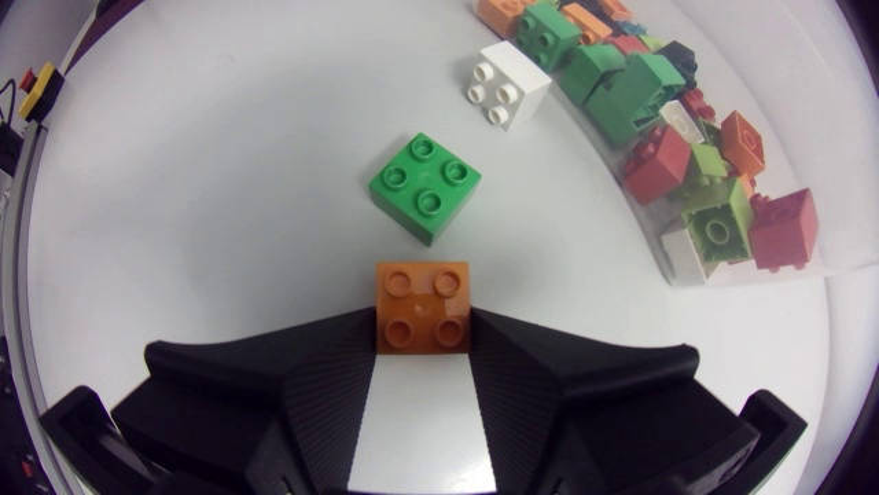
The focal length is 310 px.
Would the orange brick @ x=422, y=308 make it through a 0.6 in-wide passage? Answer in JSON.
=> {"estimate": false}
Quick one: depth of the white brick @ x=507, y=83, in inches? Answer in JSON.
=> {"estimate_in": 4.9}
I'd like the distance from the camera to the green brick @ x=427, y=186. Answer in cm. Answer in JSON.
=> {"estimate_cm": 11.6}
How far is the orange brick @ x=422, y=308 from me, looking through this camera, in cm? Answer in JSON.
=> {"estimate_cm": 9.4}
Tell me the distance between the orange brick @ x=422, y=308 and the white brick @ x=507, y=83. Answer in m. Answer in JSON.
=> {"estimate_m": 0.101}
